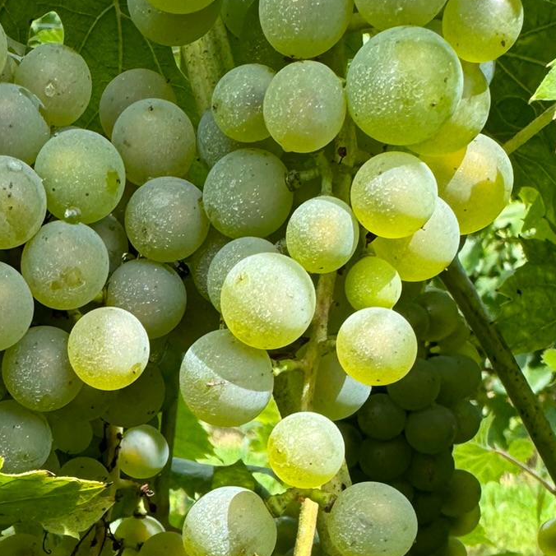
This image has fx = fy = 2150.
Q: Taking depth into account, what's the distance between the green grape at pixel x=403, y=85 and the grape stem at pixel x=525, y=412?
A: Close to 132 mm.
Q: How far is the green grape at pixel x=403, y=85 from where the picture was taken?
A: Depth: 276 mm.
